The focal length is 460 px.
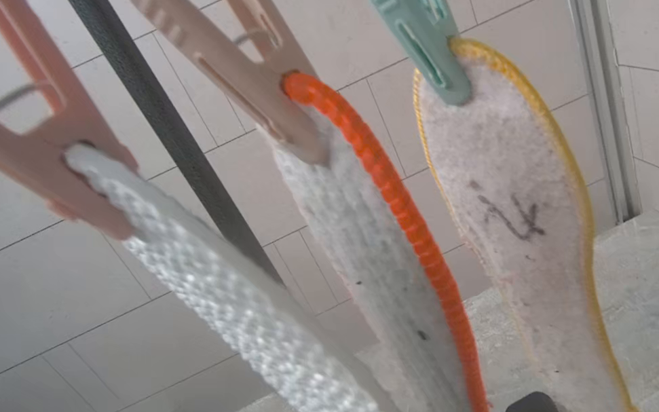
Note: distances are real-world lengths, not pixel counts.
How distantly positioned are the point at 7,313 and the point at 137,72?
55.6cm

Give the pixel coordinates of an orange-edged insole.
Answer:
[439, 270]

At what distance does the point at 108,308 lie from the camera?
0.699 meters

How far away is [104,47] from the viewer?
278mm

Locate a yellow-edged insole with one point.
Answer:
(524, 227)

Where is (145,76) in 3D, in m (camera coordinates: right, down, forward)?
(-0.095, -0.066, 0.285)

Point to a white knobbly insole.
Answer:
(311, 355)

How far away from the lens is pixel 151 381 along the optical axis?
73.7 centimetres

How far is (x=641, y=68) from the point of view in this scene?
0.468 m

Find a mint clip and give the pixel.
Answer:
[423, 24]

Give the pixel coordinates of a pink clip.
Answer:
(68, 155)

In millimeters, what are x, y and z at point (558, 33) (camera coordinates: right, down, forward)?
(289, -203, 530)

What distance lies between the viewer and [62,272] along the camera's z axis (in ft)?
2.244

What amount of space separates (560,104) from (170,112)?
0.480m

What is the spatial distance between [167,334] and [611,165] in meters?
0.662

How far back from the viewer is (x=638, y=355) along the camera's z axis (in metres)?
0.395

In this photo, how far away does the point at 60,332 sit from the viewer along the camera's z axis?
2.341ft

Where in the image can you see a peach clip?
(240, 66)

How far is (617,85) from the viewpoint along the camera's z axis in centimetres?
51.9

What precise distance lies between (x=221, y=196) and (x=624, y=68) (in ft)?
1.610
